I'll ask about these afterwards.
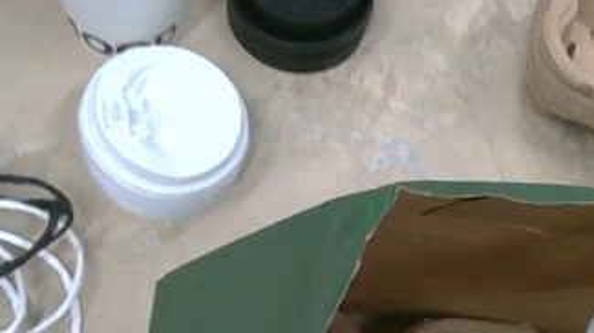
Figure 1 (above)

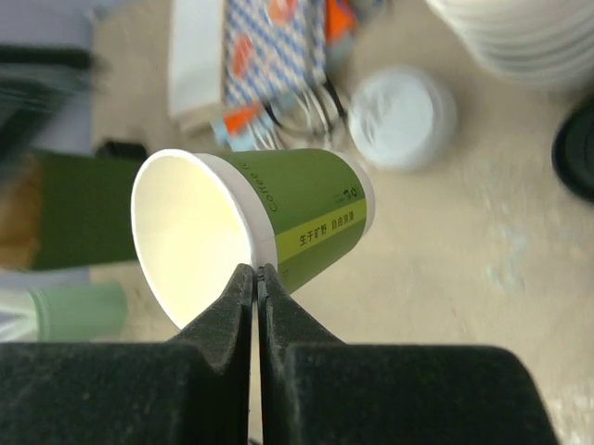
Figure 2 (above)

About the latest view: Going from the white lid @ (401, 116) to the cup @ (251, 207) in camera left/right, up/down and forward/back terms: 13.0cm left, 9.4cm down and 21.5cm back.
